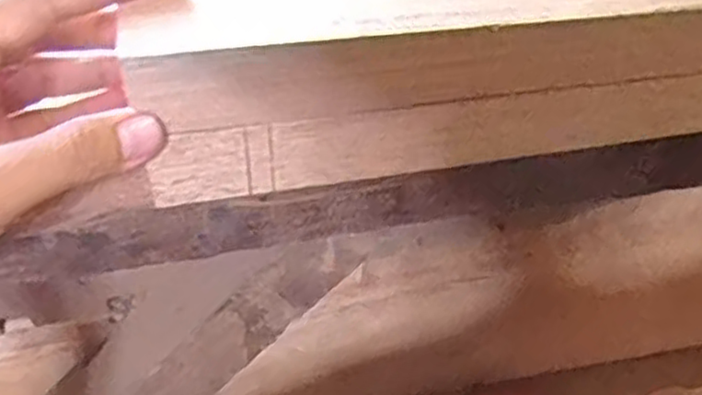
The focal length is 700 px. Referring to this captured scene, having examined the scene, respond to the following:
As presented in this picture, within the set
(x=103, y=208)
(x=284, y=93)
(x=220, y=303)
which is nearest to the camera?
(x=284, y=93)

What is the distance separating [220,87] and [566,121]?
0.525ft

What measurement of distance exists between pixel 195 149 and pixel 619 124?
20.0cm

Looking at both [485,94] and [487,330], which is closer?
[485,94]

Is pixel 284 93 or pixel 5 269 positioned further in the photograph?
pixel 5 269

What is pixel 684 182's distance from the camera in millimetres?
385

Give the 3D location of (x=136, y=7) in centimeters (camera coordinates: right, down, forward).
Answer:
(-8.3, -7.4, 28.3)

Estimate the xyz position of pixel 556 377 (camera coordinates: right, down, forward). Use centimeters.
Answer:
(22.0, 19.4, 73.5)

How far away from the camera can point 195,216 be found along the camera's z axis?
32.4 centimetres

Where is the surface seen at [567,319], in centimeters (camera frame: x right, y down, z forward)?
(22.0, 12.4, 69.7)

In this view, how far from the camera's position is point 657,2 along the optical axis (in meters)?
0.306

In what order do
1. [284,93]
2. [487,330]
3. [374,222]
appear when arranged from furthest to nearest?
[487,330] → [374,222] → [284,93]

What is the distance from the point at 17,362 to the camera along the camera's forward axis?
21.92 inches

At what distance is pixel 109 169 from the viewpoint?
0.257 metres

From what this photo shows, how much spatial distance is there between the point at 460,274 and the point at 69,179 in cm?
41.5

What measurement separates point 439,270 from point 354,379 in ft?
0.519

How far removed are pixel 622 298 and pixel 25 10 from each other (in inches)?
23.92

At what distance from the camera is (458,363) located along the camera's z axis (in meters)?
0.696

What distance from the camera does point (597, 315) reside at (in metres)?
0.704

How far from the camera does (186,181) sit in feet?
0.965

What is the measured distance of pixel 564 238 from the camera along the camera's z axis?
2.019 ft

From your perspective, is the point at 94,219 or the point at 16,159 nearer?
the point at 16,159

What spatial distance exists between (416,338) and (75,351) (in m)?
0.293
